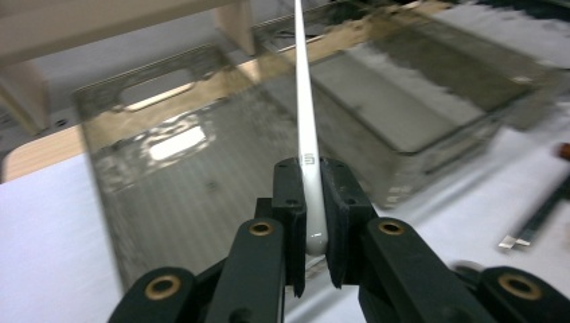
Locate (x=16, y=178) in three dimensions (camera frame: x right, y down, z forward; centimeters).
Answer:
(-31.3, 2.1, 33.9)

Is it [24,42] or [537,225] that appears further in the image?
[24,42]

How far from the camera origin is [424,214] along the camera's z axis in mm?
256

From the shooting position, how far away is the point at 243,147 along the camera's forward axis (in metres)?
0.32

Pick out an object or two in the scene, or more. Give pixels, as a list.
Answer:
- white chopstick [304, 127]

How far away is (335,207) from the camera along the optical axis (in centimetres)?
7.9

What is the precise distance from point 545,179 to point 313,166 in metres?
0.29

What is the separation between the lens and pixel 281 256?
0.202 feet

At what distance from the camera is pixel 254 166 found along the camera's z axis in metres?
0.30

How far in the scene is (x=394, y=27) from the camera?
13.80 inches

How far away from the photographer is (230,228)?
255 millimetres

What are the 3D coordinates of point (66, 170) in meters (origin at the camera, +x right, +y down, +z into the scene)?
(-0.239, 0.010, 0.317)

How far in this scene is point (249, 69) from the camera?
435 mm

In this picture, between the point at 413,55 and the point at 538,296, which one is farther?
the point at 413,55

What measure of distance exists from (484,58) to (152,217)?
37.7 cm

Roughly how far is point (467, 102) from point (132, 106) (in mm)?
365

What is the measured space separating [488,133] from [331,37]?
25.6cm

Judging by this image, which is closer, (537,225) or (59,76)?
(537,225)
